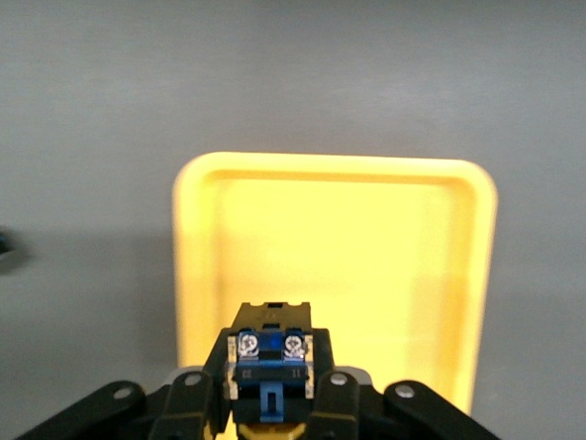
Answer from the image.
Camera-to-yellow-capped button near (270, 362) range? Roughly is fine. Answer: It's roughly 13 centimeters from the lens.
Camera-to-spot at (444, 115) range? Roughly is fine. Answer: It's roughly 34 centimeters from the lens.
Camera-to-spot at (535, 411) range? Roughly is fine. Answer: It's roughly 39 centimeters from the lens.
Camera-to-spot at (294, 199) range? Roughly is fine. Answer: It's roughly 35 centimeters from the lens.
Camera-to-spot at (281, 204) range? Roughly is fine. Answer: It's roughly 35 centimeters from the lens.
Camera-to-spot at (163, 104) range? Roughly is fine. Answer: It's roughly 33 centimeters from the lens.
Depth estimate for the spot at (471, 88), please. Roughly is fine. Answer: I'd estimate 33 centimeters.
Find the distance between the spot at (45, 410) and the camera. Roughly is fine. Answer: The spot at (45, 410) sits about 39 centimeters away.
